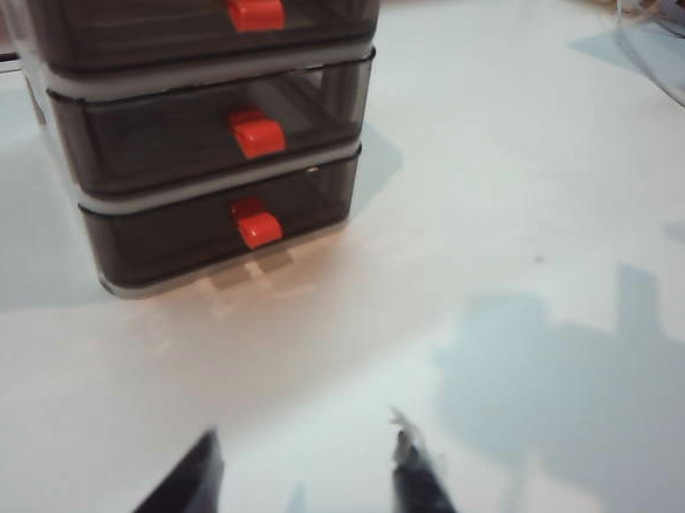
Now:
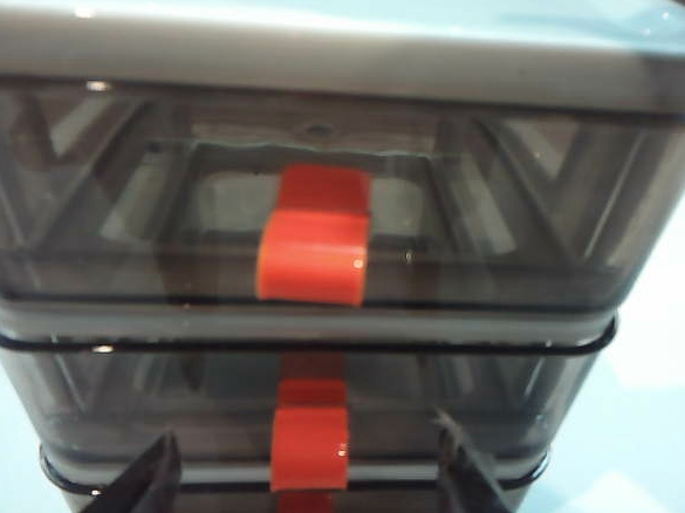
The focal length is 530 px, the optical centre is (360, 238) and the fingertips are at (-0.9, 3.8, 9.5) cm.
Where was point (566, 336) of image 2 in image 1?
[357, 54]
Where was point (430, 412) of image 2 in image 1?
[298, 131]
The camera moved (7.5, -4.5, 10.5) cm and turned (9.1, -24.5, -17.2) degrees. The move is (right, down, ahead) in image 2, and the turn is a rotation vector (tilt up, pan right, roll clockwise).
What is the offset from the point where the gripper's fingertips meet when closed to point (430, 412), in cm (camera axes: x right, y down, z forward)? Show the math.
Same point in image 1: (298, 131)
Lens distortion: small
Without the rotation = (298, 131) rotated by (-9.1, 24.5, 17.2) degrees = (550, 234)
Parallax in y = 234 − 412 = -178 px
Pixels from centre = 234 − 238 = -4 px
Depth = (focal length × move down − pixels from centre × move ahead) ÷ parallax = (530 × (-4.5) − (-4) × 10.5) ÷ (-178) = (-2385 − (-42)) ÷ (-178) = -2343 ÷ (-178) = 13.2 cm
Right of the camera = (x − centre x) × depth ÷ focal length = (430 − 360) × 13.2 ÷ 530 = 1.7 cm
Down from the camera = (y − centre y) × depth ÷ focal length = (412 − 238) × 13.2 ÷ 530 = 4.3 cm
Offset = (right, down, depth) − fingertips = (1.7, 4.3, 13.2) − (-0.9, 3.8, 9.5) = (2.6, 0.5, 3.7) cm
Between the fingers? no
